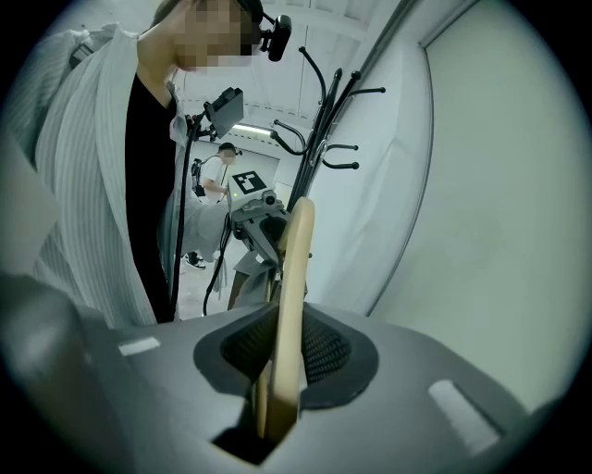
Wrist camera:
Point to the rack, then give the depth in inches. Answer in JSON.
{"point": [324, 111], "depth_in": 14}
